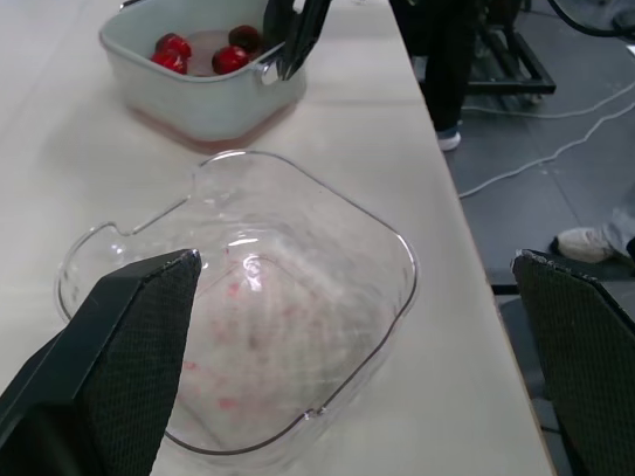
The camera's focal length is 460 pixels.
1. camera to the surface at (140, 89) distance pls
It's roughly 37 centimetres from the lens.
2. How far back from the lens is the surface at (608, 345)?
It's about 7 centimetres away.
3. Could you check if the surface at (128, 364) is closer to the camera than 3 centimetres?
No
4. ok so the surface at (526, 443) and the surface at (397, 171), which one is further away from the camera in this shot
I think the surface at (397, 171).
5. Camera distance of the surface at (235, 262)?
Somewhere near 32 centimetres.
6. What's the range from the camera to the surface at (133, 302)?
Looks like 7 centimetres.
